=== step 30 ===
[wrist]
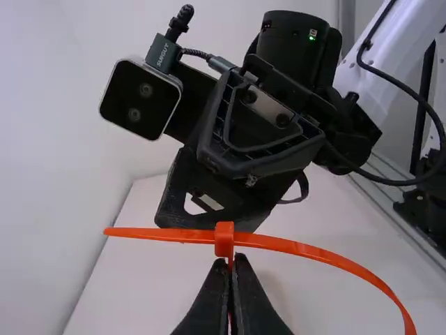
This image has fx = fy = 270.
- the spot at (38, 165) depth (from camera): 53 cm
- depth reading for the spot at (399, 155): 82 cm
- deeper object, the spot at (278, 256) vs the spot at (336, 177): the spot at (336, 177)
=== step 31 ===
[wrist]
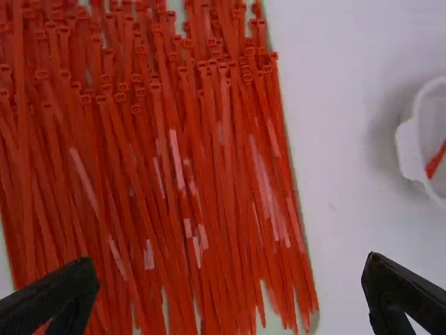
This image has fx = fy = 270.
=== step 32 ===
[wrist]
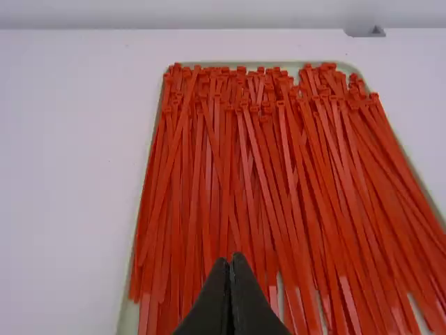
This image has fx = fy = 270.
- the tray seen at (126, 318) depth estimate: 18 cm
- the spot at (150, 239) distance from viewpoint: 22 cm
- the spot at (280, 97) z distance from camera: 33 cm
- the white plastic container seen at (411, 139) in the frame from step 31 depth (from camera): 27 cm
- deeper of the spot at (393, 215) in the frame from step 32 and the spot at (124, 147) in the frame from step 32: the spot at (124, 147) in the frame from step 32
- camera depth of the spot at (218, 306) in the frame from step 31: 26 cm
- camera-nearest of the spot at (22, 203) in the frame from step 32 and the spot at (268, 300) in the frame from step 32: the spot at (268, 300) in the frame from step 32
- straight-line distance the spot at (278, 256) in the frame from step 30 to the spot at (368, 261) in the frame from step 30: 17 cm
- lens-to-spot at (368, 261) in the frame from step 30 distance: 50 cm
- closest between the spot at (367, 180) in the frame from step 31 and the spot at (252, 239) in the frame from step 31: the spot at (252, 239) in the frame from step 31
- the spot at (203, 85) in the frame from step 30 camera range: 19 cm
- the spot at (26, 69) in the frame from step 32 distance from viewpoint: 37 cm
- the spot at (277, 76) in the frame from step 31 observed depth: 27 cm
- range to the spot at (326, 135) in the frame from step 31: 30 cm
